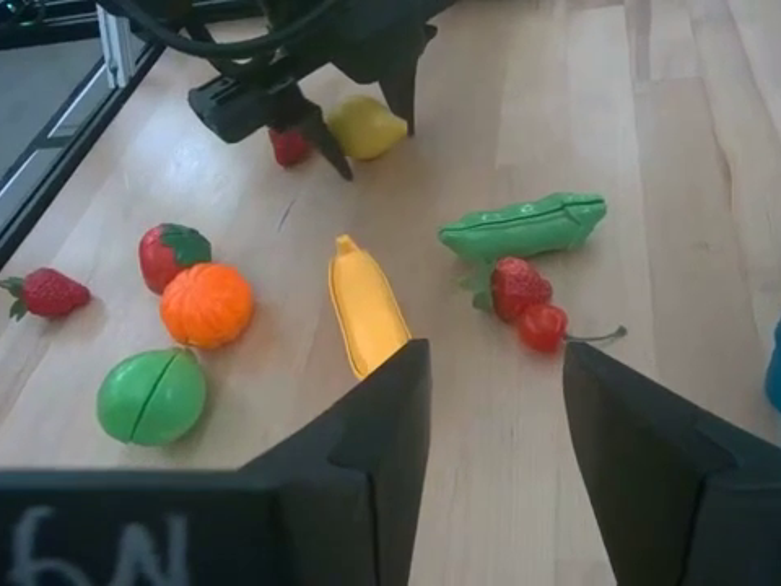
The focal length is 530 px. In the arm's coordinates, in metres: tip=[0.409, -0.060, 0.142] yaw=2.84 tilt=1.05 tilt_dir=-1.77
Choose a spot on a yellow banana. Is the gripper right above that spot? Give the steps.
Yellow banana: pixel (375, 332)
Going straight down, the gripper lands at: (531, 557)
Error right in the picture ≈ -0.066 m
Error up in the picture ≈ 0.099 m
Picture right, in the arm's axes = (cos(yaw), sin(yaw)) = (cos(2.84), sin(2.84)) = (-0.955, 0.297)
Picture up, in the arm's axes = (-sin(yaw), cos(yaw)) = (-0.297, -0.955)
Move = error right * picture right + error up * picture up = -0.066 * (-0.955, 0.297) + 0.099 * (-0.297, -0.955) = (0.034, -0.114) m
New position = tip + move = (0.409, -0.060) + (0.034, -0.114) = (0.443, -0.174) m
Distance to move = sqrt(0.034^2 + (-0.114)^2) = 0.119 m
Lined up (within 0.02 m)? 0.119 >= 0.02, so no
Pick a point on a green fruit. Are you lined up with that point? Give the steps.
Green fruit: pixel (155, 388)
Going straight down, the gripper lands at: (531, 557)
Error right in the picture ≈ -0.176 m
Error up in the picture ≈ 0.073 m
Picture right, in the arm's axes = (cos(yaw), sin(yaw)) = (cos(2.84), sin(2.84)) = (-0.955, 0.297)
Picture up, in the arm's axes = (-sin(yaw), cos(yaw)) = (-0.297, -0.955)
Move = error right * picture right + error up * picture up = -0.176 * (-0.955, 0.297) + 0.073 * (-0.297, -0.955) = (0.146, -0.122) m
New position = tip + move = (0.409, -0.060) + (0.146, -0.122) = (0.555, -0.182) m
Distance to move = sqrt(0.146^2 + (-0.122)^2) = 0.190 m
Lined up (within 0.02 m)? 0.190 >= 0.02, so no
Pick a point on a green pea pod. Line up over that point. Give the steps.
Green pea pod: pixel (519, 230)
Going straight down, the gripper lands at: (531, 557)
Error right in the picture ≈ 0.011 m (measured in the arm's xy plane; from this camera angle, the point appears left of the landing spot)
Error up in the picture ≈ 0.159 m
Picture right, in the arm's axes = (cos(yaw), sin(yaw)) = (cos(2.84), sin(2.84)) = (-0.955, 0.297)
Picture up, in the arm's axes = (-sin(yaw), cos(yaw)) = (-0.297, -0.955)
Move = error right * picture right + error up * picture up = 0.011 * (-0.955, 0.297) + 0.159 * (-0.297, -0.955) = (-0.058, -0.149) m
New position = tip + move = (0.409, -0.060) + (-0.058, -0.149) = (0.351, -0.209) m
Distance to move = sqrt((-0.058)^2 + (-0.149)^2) = 0.160 m
Lined up to begin with (within 0.02 m)? 0.160 >= 0.02, so no
